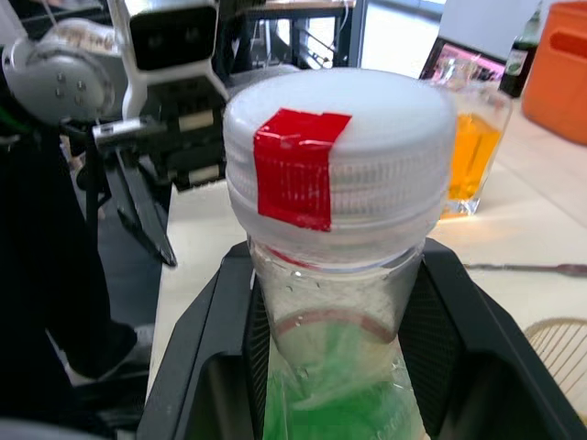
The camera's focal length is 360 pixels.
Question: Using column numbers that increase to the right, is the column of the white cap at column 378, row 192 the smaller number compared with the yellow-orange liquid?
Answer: yes

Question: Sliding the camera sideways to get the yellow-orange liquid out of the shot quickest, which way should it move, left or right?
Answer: left

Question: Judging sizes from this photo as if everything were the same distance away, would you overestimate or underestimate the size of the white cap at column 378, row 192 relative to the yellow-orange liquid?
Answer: overestimate

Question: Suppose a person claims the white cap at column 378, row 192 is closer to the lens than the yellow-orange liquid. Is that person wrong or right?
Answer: right

